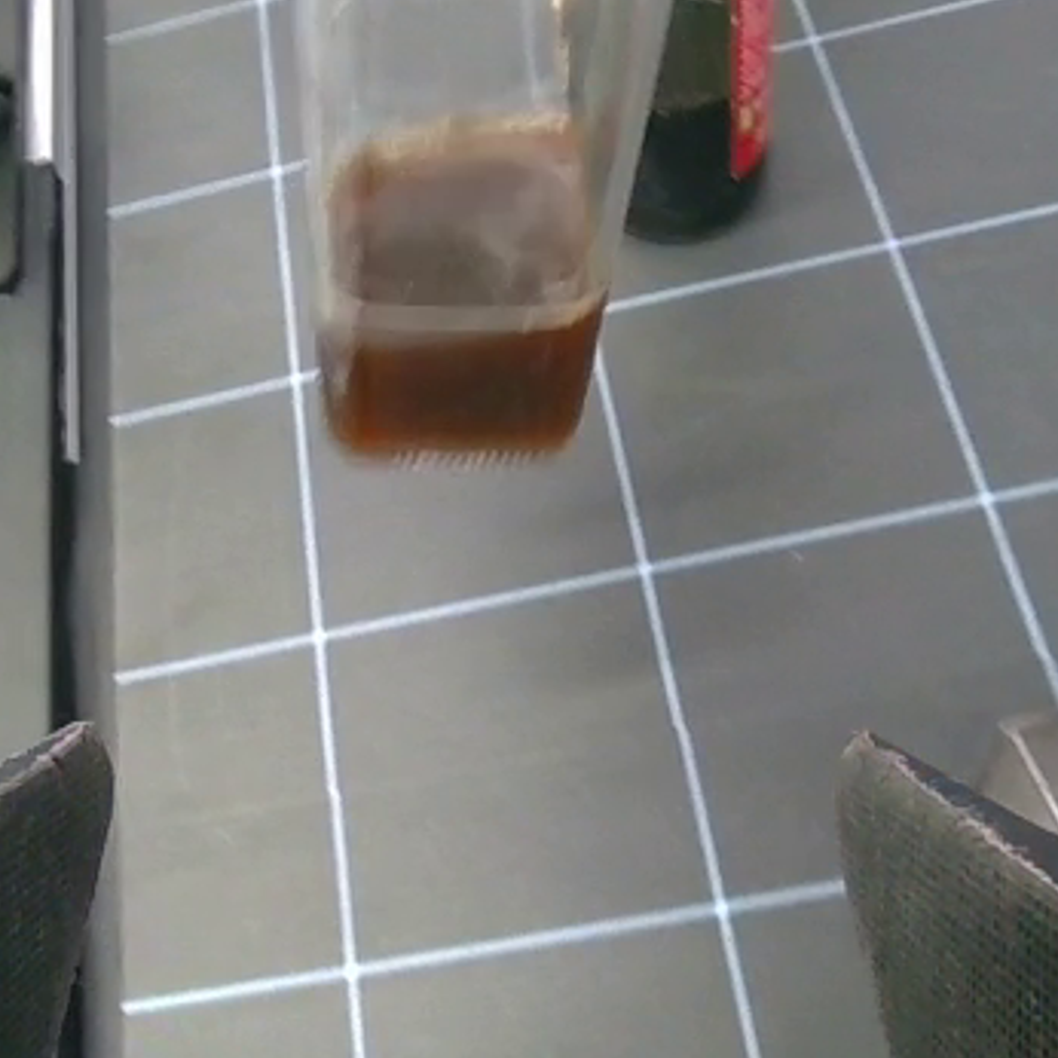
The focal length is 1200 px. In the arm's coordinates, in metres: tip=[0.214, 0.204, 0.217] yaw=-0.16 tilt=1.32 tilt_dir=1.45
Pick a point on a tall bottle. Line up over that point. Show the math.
Tall bottle: pixel (707, 133)
Spot straight below the gripper: (593, 1002)
Gap right in the picture ≈ 0.050 m
Gap up in the picture ≈ 0.261 m
Picture right, in the arm's axes = (cos(yaw), sin(yaw)) = (cos(-0.16), sin(-0.16)) = (0.987, -0.159)
Picture up, in the arm's axes = (-sin(yaw), cos(yaw)) = (0.159, 0.987)
Move = gap right × picture right + gap up × picture up = 0.050 × (0.987, -0.159) + 0.261 × (0.159, 0.987) = (0.091, 0.250) m
Target = tip + move = (0.214, 0.204) + (0.091, 0.250) = (0.305, 0.454) m
Distance to move = √(0.091² + 0.250²) = 0.266 m
Lined up to begin with (within 0.02 m)? 0.266 ≥ 0.02, so no
